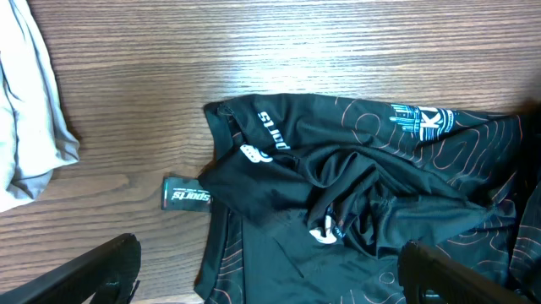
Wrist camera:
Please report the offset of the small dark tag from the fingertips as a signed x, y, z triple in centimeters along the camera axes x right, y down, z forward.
-7.4, 0.7, 14.9
